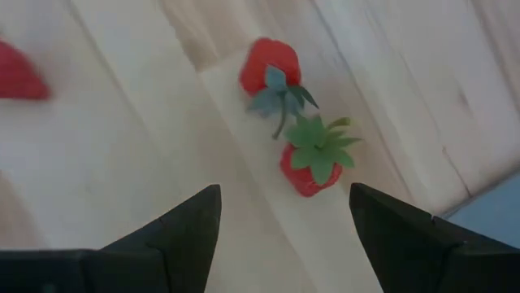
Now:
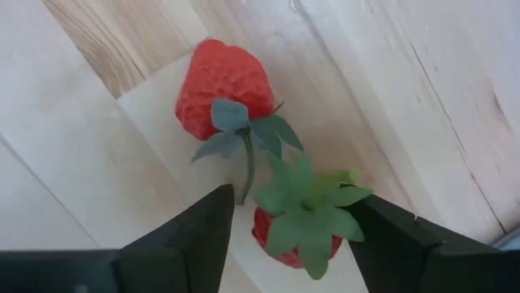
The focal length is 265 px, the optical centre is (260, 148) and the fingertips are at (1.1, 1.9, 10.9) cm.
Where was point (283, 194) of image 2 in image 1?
[303, 136]
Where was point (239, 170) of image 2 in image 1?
[275, 124]
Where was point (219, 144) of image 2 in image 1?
[264, 101]
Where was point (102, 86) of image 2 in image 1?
[190, 64]
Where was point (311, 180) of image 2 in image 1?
[323, 131]
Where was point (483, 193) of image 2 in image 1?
[454, 165]
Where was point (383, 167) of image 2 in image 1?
[376, 136]
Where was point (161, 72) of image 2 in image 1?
[227, 58]
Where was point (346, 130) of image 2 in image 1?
[350, 107]
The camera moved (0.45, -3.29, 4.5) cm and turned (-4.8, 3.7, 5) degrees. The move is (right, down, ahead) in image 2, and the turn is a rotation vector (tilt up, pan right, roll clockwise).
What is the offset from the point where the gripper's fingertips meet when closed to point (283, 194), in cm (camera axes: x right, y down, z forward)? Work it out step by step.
Same point in image 1: (303, 136)
Lens distortion: small
Without the rotation = (303, 136) rotated by (4.8, -3.7, -5) degrees = (284, 111)
Shift in y = 111 - 194 = -83 px
Pixels from centre = 111 - 148 = -37 px
Depth = (focal length * move down - pixels from centre * move ahead) / shift = (265 * (-3.29) - (-37) * 4.5) / (-83) = (-871.85 - (-166.5)) / (-83) = -705.35 / (-83) = 8.5 cm
Right of the camera = (x - centre x) * depth / focal length = (283 - 260) * 8.5 / 265 = 0.7 cm
Down from the camera = (y - centre y) * depth / focal length = (194 - 148) * 8.5 / 265 = 1.5 cm
Offset = (right, down, depth) - fingertips = (0.7, 1.5, 8.5) - (1.1, 1.9, 10.9) = (-0.4, -0.4, -2.4) cm
Between the fingers? maybe
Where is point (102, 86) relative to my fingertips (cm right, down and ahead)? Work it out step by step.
Same point in image 1: (190, 64)
Lens distortion: small
Without the rotation = (190, 64) rotated by (4.8, -3.7, -5) degrees = (160, 44)
Shift in x = 160 - 102 = 58 px
Pixels from centre = 160 - 260 = -100 px
Depth = (focal length * move right - pixels from centre * move ahead) / shift = (265 * 0.45 - (-100) * 4.5) / 58 = (119.25 - (-450)) / 58 = 569.25 / 58 = 9.8 cm
Right of the camera = (x - centre x) * depth / focal length = (102 - 260) * 9.8 / 265 = -5.8 cm
Down from the camera = (y - centre y) * depth / focal length = (86 - 148) * 9.8 / 265 = -2.3 cm
Offset = (right, down, depth) - fingertips = (-5.8, -2.3, 9.8) - (1.1, 1.9, 10.9) = (-6.9, -4.2, -1.1) cm
Between the fingers? no
